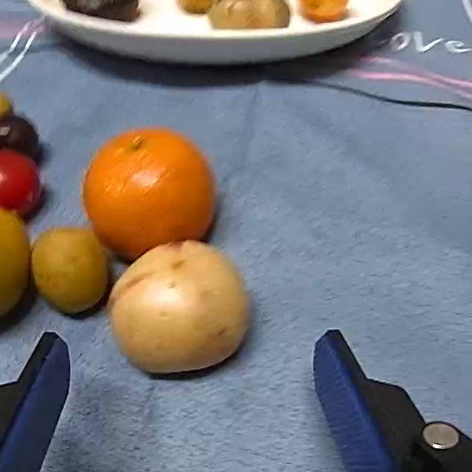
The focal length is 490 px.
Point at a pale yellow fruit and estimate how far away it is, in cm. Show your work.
Pixel: (180, 306)
Edge pixels: (114, 334), (242, 284)
Size in the image = √((242 - 114)² + (334 - 284)²) = 137 px
Real size ≈ 3.9 cm
Distance = focal length × real size / size in the image = 490 × 3.9 / 137 = 13.9 cm
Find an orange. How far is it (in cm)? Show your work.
Pixel: (149, 183)
Edge pixels: (85, 210), (211, 170)
Size in the image = √((211 - 85)² + (210 - 170)²) = 132 px
Real size ≈ 4.3 cm
Distance = focal length × real size / size in the image = 490 × 4.3 / 132 = 16.0 cm
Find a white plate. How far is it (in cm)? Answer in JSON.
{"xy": [171, 36], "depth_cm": 21.6}
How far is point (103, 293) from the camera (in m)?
0.156
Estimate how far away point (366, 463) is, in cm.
7.7
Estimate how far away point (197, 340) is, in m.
0.129
